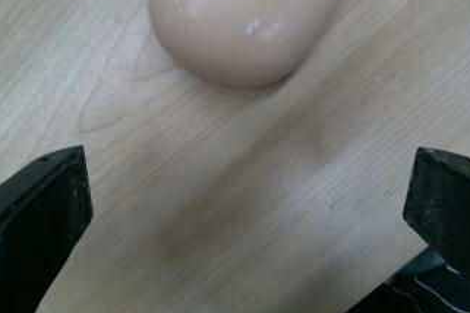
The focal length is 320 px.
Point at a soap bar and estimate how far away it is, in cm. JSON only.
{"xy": [240, 27], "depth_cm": 8.9}
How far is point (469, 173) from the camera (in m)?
0.071
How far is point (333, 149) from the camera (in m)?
0.122
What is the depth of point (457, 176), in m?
0.073
